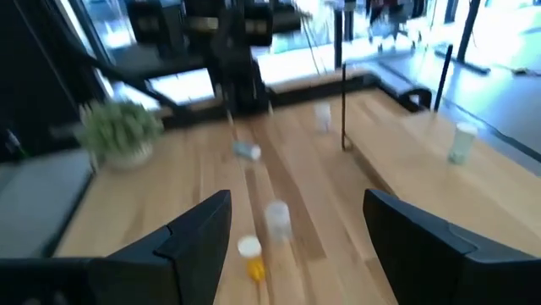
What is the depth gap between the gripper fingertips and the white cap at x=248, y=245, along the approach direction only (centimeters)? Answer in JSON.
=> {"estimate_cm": 17.4}
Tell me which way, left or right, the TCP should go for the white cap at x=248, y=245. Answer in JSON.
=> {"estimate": "left"}
